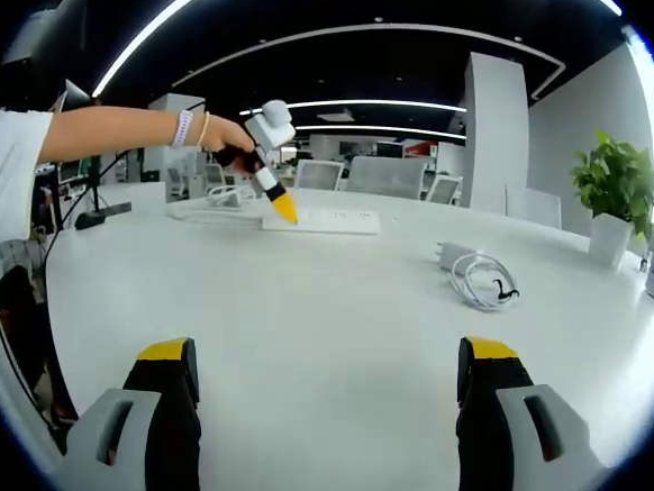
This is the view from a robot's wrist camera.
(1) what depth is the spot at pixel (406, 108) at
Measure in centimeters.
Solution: 415.5 cm
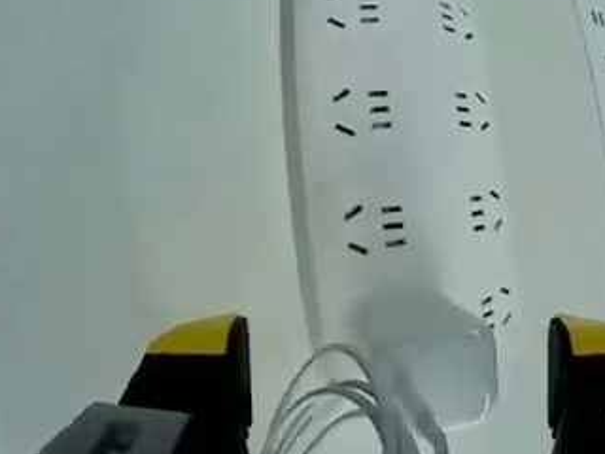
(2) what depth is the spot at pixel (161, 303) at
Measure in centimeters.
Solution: 15.8 cm
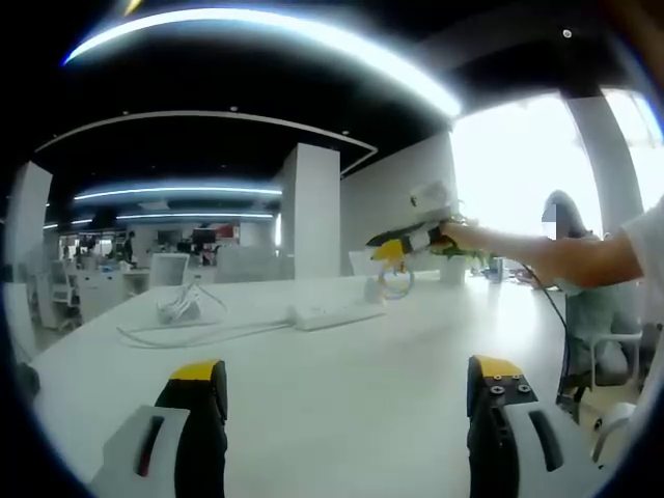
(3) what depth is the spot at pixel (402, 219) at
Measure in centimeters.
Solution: 298.6 cm
